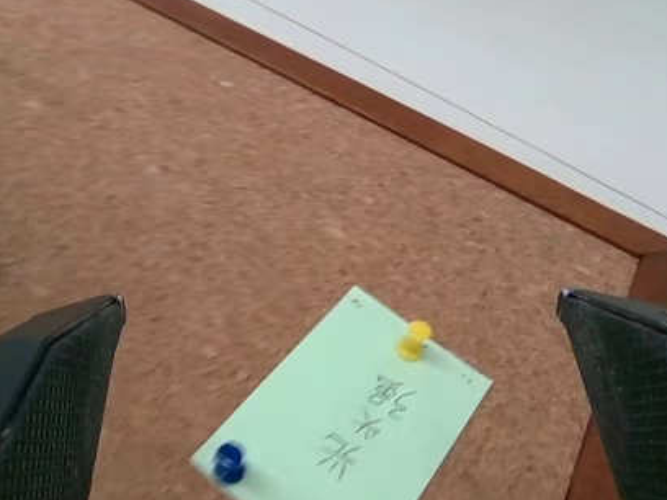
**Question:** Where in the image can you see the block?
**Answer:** Not in this picture.

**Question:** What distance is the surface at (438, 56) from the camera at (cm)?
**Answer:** Roughly 31.8 cm.

